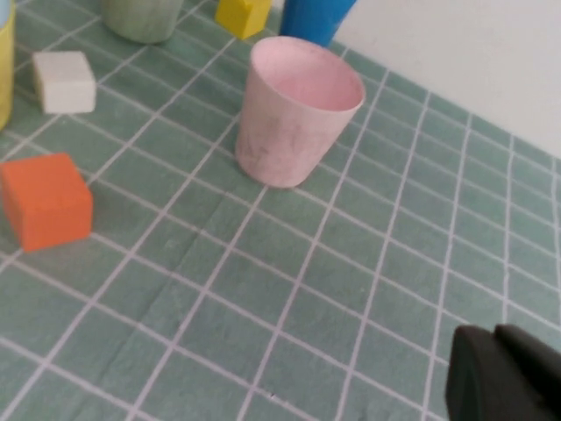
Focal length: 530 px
[INFO] the pink cup at <298, 110> z-depth: 32 centimeters.
[INFO] front-most of point <100, 324>, point <374, 133>: Point <100, 324>.
[INFO] lens-to-point <428, 43> distance: 55 centimeters.
[INFO] measured depth of point <420, 56>: 56 centimeters.
[INFO] point <394, 126> → the pink cup at <298, 110> length: 21 centimeters.
[INFO] point <266, 312> range from camera: 32 centimeters.
[INFO] point <429, 283> to point <428, 43> straight line: 28 centimeters.
